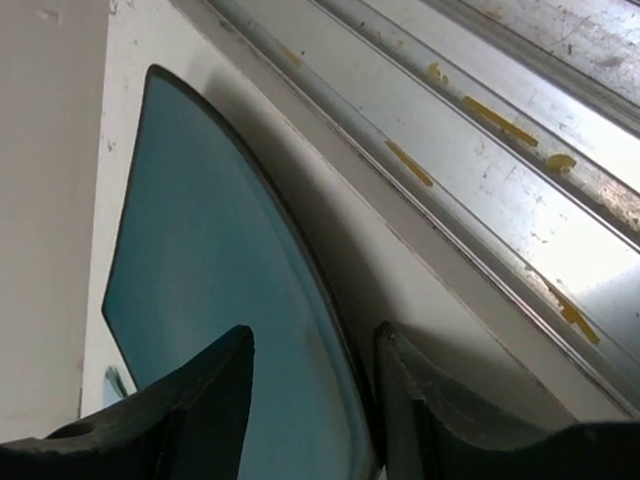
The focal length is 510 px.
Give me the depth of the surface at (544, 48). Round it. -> 11 cm
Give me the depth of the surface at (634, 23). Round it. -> 9 cm
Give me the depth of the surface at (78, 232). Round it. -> 43 cm
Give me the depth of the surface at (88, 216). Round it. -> 43 cm
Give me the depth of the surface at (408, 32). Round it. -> 13 cm
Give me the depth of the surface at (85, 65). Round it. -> 35 cm
